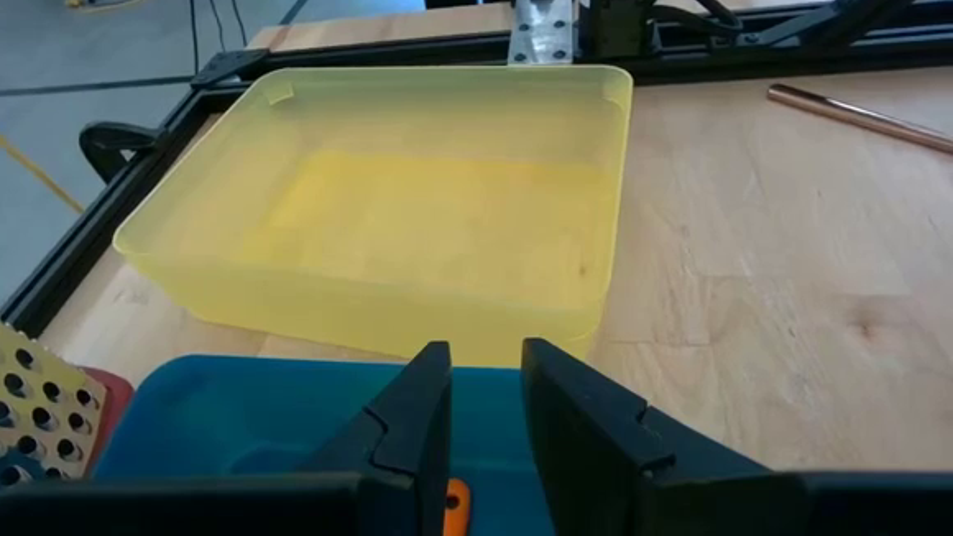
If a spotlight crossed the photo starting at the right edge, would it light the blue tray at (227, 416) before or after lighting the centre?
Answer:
After.
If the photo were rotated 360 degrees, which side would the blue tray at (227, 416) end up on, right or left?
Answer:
Left.
